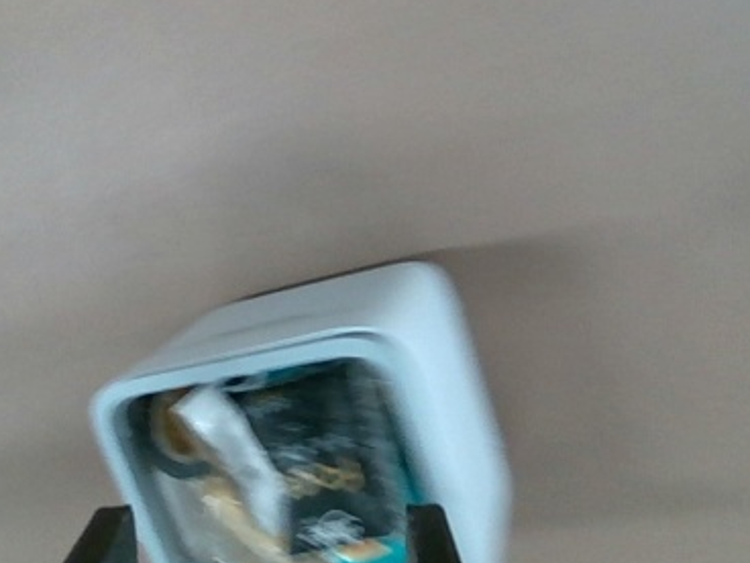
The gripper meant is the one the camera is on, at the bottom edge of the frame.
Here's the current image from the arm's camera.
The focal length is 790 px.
Query: The open bin at pixel (447,372) — depth? Give it in inches. Round it. Number only.
Result: 14
Query: Which way must you shift to be aligned with the open bin at pixel (447,372): left or right?
Result: right
